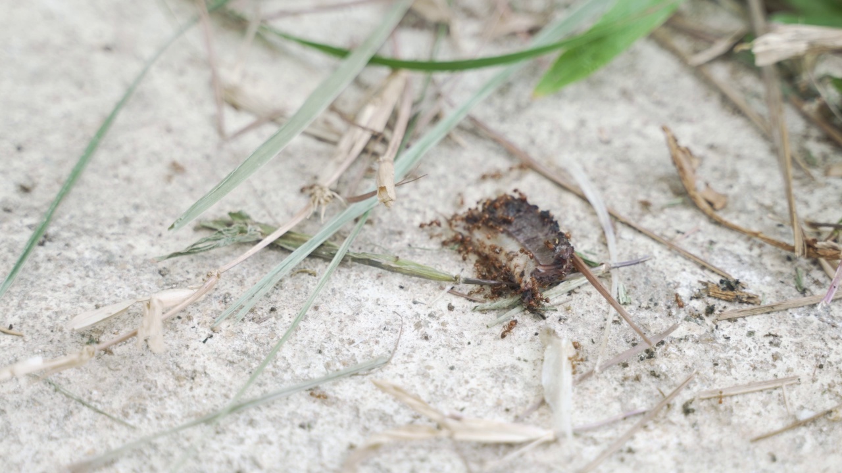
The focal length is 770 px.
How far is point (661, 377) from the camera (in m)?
0.115
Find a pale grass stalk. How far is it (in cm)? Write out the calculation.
Position in the image: (579, 194)
Edges: (471, 120), (731, 277)
Size in the image = √((731 - 471)² + (277 - 120)²) = 304 px
Physical size ≈ 5.8 cm
Distance from the camera = focal length · physical size / size in the image = 770 · 5.8 / 304 = 14.7 cm
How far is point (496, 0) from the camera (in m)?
0.181
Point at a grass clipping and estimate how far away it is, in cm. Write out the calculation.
Position in the image: (443, 429)
Edges: (348, 456), (550, 431)
Size in the image = √((550 - 348)² + (456 - 431)²) = 204 px
Physical size ≈ 2.8 cm
Distance from the camera = focal length · physical size / size in the image = 770 · 2.8 / 204 = 10.6 cm
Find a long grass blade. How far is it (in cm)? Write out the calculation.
Position in the image: (474, 62)
Edges: (235, 18), (649, 14)
Size in the image = √((649 - 235)² + (18 - 14)²) = 414 px
Physical size ≈ 8.0 cm
Distance from the camera = focal length · physical size / size in the image = 770 · 8.0 / 414 = 14.9 cm
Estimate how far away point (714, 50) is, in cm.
17.0
